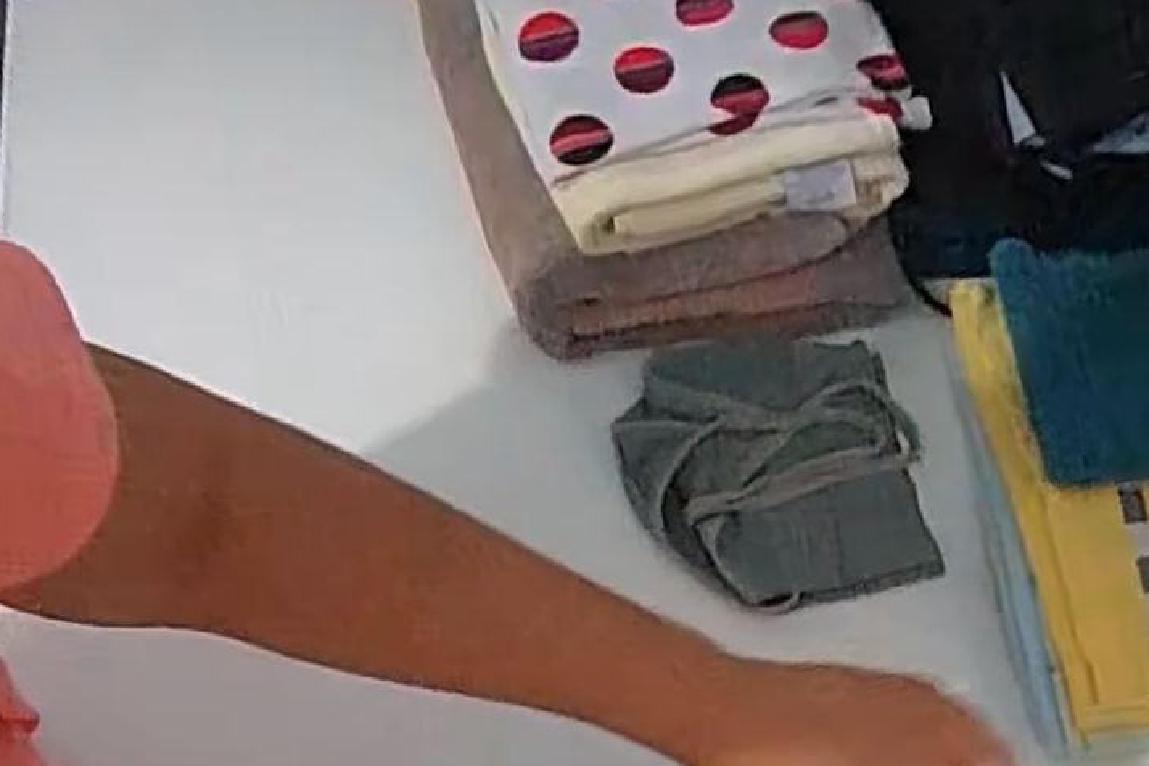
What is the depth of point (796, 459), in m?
0.679
